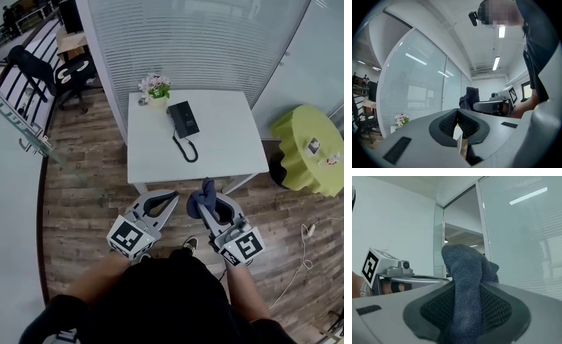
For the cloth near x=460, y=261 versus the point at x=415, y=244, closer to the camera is the cloth near x=460, y=261.
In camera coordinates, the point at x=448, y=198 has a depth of 56 inches.
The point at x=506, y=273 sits 32 inches from the camera.
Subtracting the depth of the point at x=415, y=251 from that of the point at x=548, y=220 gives -36 inches.
